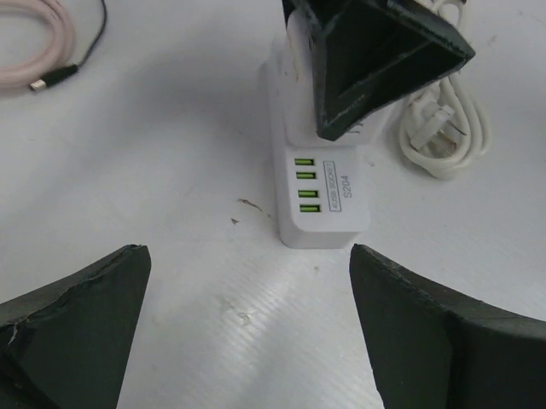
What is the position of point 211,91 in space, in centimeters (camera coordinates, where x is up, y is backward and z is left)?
(8.4, -27.3, 4.6)

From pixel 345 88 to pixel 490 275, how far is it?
0.591 ft

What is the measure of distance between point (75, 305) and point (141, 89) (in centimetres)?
21.3

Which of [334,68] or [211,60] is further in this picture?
[211,60]

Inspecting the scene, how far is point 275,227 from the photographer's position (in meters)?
0.238

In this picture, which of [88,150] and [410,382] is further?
[88,150]

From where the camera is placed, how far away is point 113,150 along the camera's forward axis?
0.239 m

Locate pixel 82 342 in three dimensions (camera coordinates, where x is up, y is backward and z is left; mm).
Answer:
(-35, -90, 48)

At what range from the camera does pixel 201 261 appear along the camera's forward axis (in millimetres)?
221

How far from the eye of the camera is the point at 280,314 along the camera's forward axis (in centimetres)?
21.7

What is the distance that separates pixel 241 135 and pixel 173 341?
14.2 cm

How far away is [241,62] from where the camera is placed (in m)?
0.290

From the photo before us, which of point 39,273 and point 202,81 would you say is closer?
point 39,273

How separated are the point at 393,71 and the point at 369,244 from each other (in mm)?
125

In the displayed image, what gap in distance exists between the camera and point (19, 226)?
207 mm

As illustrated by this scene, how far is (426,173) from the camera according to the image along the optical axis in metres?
0.281

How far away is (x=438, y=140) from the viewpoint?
0.268 meters

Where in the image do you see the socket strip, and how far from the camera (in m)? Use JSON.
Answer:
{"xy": [320, 201], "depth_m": 0.216}
